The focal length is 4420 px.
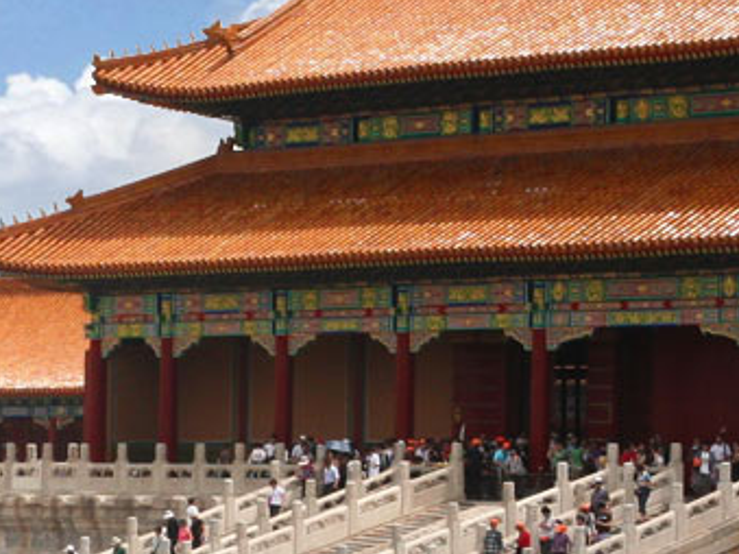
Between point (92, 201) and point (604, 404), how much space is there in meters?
11.3

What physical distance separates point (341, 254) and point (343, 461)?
3.42m

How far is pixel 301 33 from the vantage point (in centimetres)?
7818

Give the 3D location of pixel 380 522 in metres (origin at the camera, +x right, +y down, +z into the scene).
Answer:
(0.15, 3.57, 64.85)

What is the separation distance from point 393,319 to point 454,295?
128cm

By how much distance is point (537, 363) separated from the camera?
231 feet

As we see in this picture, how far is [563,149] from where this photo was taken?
72709 millimetres

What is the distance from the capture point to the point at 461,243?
6947cm

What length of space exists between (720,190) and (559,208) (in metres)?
2.84

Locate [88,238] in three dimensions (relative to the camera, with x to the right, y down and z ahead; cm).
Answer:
(-485, -66, 7671)

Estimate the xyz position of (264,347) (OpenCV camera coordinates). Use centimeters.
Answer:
(-176, 120, 7511)

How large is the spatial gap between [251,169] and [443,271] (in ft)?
25.0

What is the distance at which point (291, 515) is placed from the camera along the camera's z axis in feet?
210

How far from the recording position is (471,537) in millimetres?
61984

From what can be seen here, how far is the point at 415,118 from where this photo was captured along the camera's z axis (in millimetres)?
75232

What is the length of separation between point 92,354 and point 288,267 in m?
6.41

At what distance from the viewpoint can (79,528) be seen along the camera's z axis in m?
71.5

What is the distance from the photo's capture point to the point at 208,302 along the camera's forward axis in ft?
245
